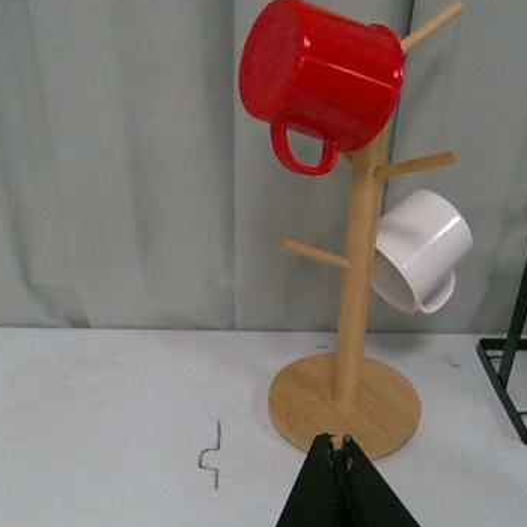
<question>Which way does the small white mug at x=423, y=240 need to move, left or right, to be horizontally centred in the photo?</question>
<answer>Left.</answer>
<question>To get the small white mug onto the cup, is the required image direction down or up?</question>
<answer>Up.</answer>
<question>Is the cup narrow enough for fingers limited to a 2 inches opening? Answer yes or no.</question>
<answer>No.</answer>
<question>Reply with right or left: which side of the cup is the small white mug on in the image?</question>
<answer>Right.</answer>
